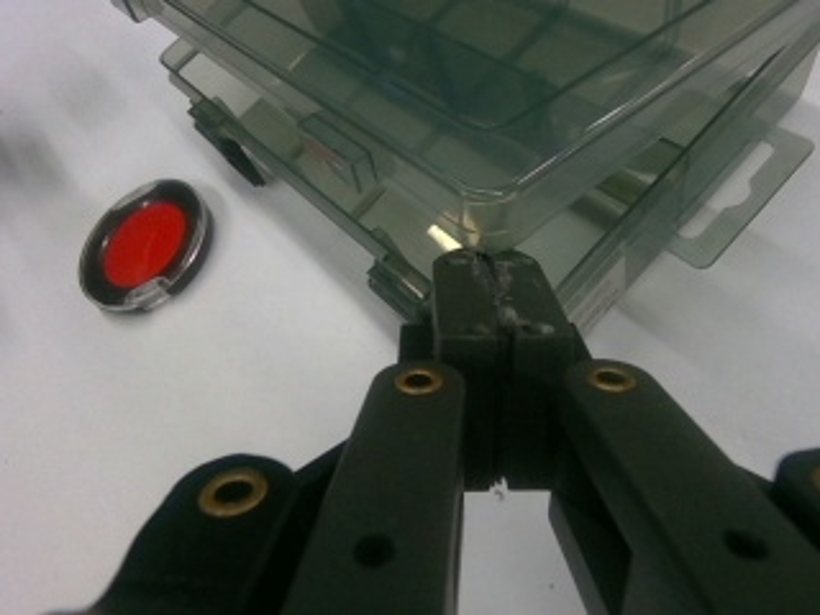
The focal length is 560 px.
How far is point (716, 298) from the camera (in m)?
0.155
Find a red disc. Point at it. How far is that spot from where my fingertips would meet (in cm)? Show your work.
Where the fingertips would meet: pixel (483, 350), depth ≈ 11.2 cm
Red disc: pixel (144, 247), depth ≈ 22.7 cm
Ahead = object depth − fingertip depth = 22.7 − 11.2 = 11.5 cm
Right of the fingertips ≈ -12.9 cm
Down from the fingertips ≈ -3.4 cm
Distance = √(ahead² + right² + down²) = √(11.5² + (-12.9)² + (-3.4)²) = 17.6 cm
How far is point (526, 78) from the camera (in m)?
0.209
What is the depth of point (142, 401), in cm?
20.3
